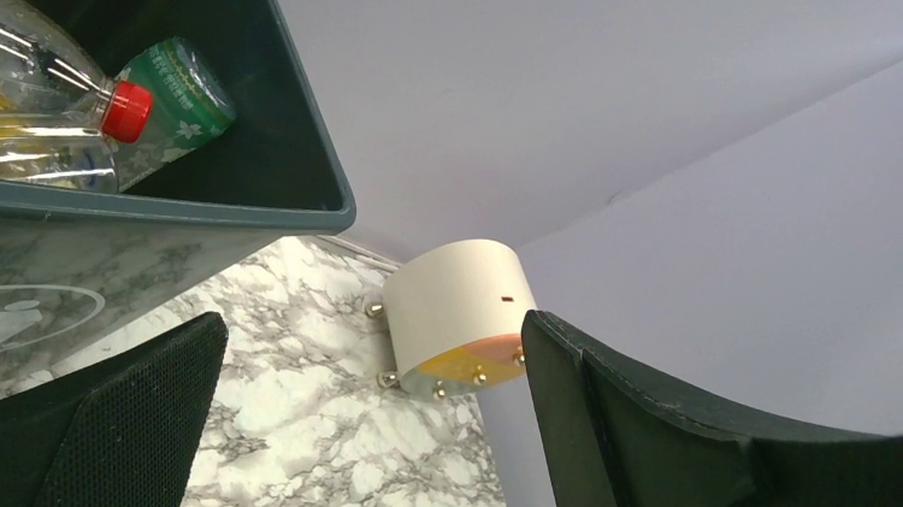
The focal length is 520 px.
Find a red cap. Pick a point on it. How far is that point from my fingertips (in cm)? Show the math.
Where the fingertips would meet: at (371, 321), depth ≈ 14.9 cm
Red cap: at (131, 101), depth ≈ 28.2 cm
Ahead = object depth - fingertip depth = 28.2 - 14.9 = 13.3 cm
Right of the fingertips ≈ -13.7 cm
Down from the fingertips ≈ -10.2 cm
Straight-line distance = sqrt(ahead^2 + right^2 + down^2) = sqrt(13.3^2 + (-13.7)^2 + (-10.2)^2) = 21.6 cm
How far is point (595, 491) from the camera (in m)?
0.097
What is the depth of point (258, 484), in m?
0.582
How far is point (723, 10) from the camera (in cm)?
63.9
